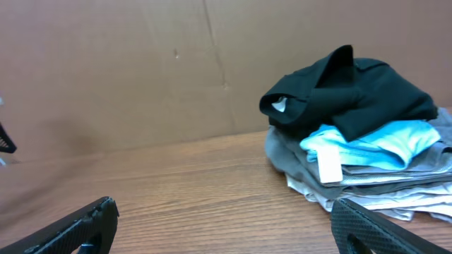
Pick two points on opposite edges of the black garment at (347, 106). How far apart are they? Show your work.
Physical size ≈ 13.1 cm
Edge pixels: (333, 52), (355, 137)
Size in the image = √((355 - 333)² + (137 - 52)²) = 88 px
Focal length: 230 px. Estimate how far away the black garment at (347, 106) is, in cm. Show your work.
Depth = focal length · physical size / size in the image = 230 · 13.1 / 88 = 34.2 cm
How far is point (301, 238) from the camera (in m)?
0.318
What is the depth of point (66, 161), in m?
0.751
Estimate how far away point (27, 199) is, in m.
0.582
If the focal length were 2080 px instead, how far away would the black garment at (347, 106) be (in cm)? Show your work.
Depth = focal length · physical size / size in the image = 2080 · 13.1 / 88 = 309.6 cm
